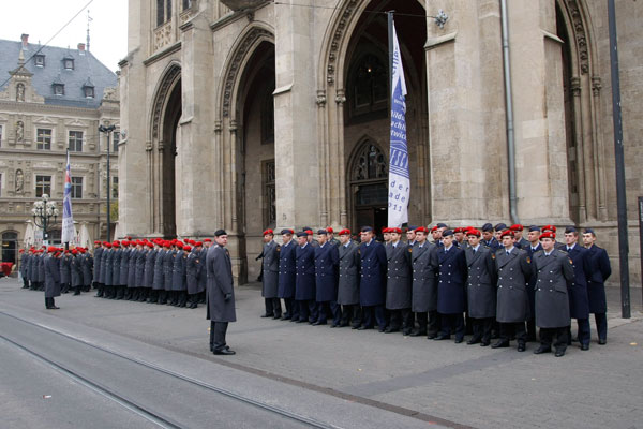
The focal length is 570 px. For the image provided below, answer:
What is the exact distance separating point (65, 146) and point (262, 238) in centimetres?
3489

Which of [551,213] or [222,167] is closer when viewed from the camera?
[551,213]

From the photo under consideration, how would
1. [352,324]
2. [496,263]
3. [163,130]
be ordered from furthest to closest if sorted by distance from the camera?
[163,130], [352,324], [496,263]

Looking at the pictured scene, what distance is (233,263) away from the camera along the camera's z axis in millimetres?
21109

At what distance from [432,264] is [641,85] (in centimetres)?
972

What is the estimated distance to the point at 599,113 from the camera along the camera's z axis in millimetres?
16469

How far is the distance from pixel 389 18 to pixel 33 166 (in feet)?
157

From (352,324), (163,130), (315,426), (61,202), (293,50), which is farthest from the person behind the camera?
(61,202)

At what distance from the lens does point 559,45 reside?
1311cm

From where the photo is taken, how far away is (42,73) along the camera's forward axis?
55.3 metres

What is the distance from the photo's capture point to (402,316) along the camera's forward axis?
1124 centimetres

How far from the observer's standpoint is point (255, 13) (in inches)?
796

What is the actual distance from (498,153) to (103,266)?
43.8ft

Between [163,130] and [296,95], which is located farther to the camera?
[163,130]

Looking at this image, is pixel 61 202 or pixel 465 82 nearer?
pixel 465 82

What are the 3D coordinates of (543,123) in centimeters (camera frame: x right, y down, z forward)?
(489, -199, 1262)

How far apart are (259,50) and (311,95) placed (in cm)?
586

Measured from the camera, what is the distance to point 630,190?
51.2ft

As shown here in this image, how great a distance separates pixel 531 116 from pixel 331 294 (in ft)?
19.6

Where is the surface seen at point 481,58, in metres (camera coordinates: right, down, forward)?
(3.65, -3.56, 13.10)

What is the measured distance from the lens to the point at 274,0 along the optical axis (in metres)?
18.0

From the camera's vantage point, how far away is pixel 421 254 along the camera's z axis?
985 centimetres

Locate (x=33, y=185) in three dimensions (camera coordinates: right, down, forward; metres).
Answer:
(-25.42, -2.60, 50.75)
